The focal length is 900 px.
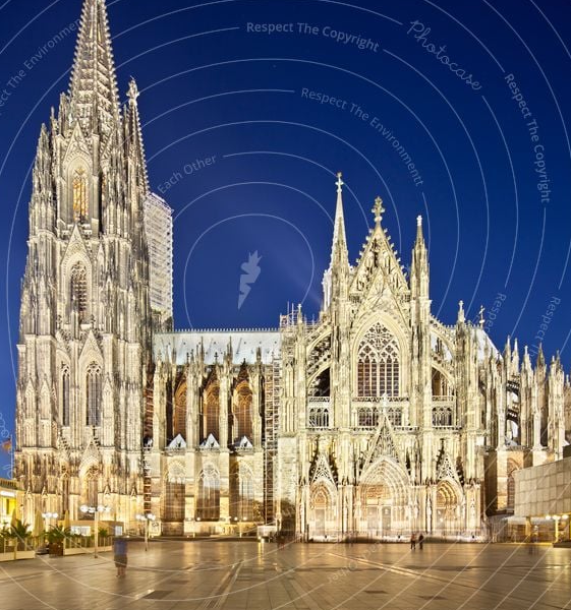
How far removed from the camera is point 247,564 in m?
42.5

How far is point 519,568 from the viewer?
37928 millimetres

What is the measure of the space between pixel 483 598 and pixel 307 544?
4847 cm

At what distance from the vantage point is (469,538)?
76261 mm

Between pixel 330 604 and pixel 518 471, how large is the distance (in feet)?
180

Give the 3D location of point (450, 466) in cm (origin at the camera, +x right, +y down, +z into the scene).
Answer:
(1430, 1402, 7898)

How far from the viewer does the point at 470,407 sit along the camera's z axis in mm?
80394

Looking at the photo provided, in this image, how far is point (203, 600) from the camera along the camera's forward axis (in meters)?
23.9

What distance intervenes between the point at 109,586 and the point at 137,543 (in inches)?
1954

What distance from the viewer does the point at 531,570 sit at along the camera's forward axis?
36305mm

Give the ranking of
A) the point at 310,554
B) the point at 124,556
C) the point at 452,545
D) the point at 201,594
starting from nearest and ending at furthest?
the point at 201,594, the point at 124,556, the point at 310,554, the point at 452,545

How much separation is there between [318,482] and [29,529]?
85.1 feet

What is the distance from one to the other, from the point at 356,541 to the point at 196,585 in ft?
158

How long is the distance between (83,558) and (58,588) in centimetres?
2246

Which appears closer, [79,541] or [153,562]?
[153,562]

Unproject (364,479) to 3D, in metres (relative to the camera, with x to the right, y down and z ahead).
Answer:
(6.88, 15.17, 78.68)

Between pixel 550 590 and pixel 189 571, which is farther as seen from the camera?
pixel 189 571

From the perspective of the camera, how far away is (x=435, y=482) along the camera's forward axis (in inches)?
3110

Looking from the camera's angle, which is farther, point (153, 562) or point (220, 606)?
point (153, 562)

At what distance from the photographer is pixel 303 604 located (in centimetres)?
2267

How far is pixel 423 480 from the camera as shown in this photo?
3111 inches

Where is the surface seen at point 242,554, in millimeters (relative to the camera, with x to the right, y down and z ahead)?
(-2603, 15175, 54677)

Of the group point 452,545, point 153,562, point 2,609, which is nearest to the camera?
point 2,609
